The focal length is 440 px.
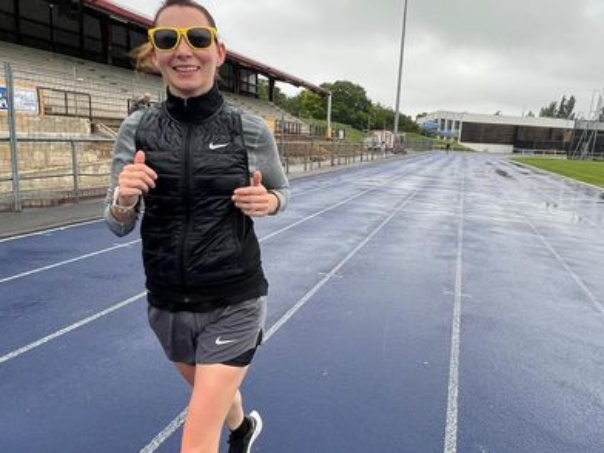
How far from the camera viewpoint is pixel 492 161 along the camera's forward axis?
4544 cm

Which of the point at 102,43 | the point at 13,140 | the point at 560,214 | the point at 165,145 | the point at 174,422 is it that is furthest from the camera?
the point at 102,43

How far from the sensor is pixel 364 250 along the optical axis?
7.60 metres

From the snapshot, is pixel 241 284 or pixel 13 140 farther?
pixel 13 140

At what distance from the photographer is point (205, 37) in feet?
5.74

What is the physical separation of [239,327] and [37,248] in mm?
6558

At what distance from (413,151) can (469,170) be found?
32524mm

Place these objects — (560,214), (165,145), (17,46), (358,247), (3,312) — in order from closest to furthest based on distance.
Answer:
(165,145) < (3,312) < (358,247) < (560,214) < (17,46)

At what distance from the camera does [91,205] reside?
10.8 metres

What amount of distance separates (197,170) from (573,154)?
77.8 m

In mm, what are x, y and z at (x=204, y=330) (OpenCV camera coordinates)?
(-383, 415, 1867)

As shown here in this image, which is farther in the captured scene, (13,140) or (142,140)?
(13,140)

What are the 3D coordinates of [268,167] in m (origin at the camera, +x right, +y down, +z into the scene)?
(-0.13, -0.25, 1.91)

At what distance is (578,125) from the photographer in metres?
65.2

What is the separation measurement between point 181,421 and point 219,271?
5.75ft

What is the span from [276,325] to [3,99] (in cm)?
1088

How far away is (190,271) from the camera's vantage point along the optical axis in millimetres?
1811

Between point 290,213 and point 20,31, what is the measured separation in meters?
19.1

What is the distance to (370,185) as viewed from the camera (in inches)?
686

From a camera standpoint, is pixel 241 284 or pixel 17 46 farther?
pixel 17 46

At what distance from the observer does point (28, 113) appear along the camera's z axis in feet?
43.2

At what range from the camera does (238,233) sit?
6.07 ft

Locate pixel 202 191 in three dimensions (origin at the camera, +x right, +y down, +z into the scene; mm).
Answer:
(-376, -136, 1775)
